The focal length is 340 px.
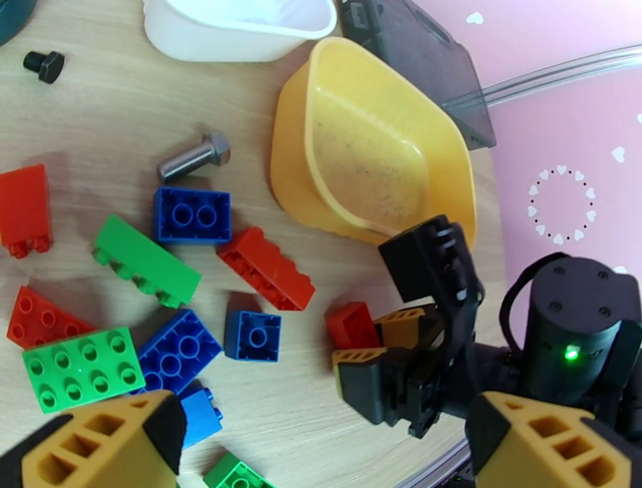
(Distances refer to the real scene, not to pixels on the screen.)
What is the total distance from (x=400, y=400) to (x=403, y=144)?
0.951 feet

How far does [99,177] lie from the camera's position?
0.556 feet

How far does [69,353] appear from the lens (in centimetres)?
11.5

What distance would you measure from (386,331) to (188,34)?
0.277 meters

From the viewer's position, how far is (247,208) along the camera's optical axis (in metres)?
0.240

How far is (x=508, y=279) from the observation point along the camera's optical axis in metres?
0.658

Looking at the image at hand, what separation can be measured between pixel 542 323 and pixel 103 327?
0.232m

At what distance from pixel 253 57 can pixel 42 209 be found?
0.194 m

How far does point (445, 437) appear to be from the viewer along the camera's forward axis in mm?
390

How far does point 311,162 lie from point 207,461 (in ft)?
0.698

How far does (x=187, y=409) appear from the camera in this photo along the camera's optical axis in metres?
0.175

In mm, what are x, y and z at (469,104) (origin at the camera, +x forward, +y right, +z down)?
(424, 214, -214)

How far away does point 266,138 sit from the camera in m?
0.257

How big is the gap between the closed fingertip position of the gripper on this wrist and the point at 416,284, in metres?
0.122

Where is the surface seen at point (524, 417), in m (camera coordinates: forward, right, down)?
(0.069, 0.054, 0.045)

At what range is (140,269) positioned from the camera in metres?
0.157

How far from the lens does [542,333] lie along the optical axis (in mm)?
125

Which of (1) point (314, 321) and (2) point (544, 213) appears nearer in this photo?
(1) point (314, 321)

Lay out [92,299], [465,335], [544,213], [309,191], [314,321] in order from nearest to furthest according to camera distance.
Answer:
[92,299] → [465,335] → [309,191] → [314,321] → [544,213]

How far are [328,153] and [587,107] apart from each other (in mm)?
651

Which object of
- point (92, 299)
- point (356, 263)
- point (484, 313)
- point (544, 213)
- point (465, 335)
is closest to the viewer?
point (92, 299)

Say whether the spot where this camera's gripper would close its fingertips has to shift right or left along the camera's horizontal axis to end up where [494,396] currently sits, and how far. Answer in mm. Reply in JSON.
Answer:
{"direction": "right", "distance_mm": 48}

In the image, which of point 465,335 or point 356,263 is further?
point 356,263

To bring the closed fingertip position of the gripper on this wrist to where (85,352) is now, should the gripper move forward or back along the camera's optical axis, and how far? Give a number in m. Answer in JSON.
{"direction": "forward", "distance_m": 0.031}

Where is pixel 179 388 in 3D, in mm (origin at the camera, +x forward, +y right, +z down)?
(169, -83, 79)

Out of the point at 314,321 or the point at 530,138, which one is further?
the point at 530,138

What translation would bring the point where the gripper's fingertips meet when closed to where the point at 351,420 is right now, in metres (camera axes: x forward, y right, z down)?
(0.190, 0.024, 0.106)
